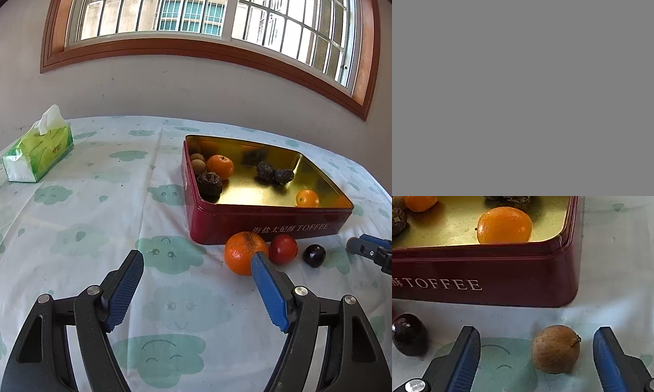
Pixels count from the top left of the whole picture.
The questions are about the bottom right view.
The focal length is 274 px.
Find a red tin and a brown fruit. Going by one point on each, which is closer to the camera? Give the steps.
Red tin: at (448, 281), depth ≈ 17.0 cm
Brown fruit: at (556, 348), depth ≈ 12.9 cm
Comparison: 12.9 < 17.0
Closer to the camera: brown fruit
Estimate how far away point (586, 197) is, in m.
0.251
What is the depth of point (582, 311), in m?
0.164
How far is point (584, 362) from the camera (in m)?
0.140
